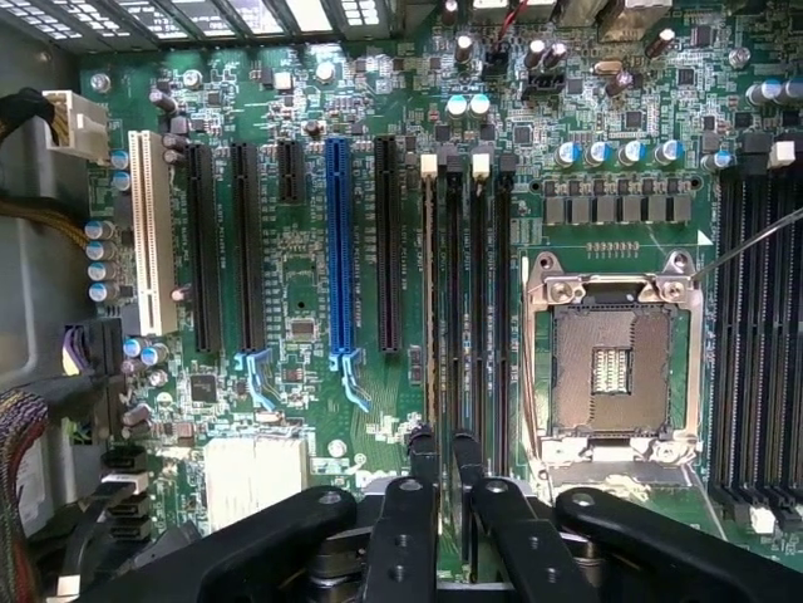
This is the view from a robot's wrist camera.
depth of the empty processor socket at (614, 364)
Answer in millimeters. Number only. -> 214
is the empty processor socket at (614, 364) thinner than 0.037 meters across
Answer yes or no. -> No.
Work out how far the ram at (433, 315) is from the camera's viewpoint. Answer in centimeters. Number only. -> 22
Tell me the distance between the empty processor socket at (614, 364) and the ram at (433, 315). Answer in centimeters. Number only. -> 8
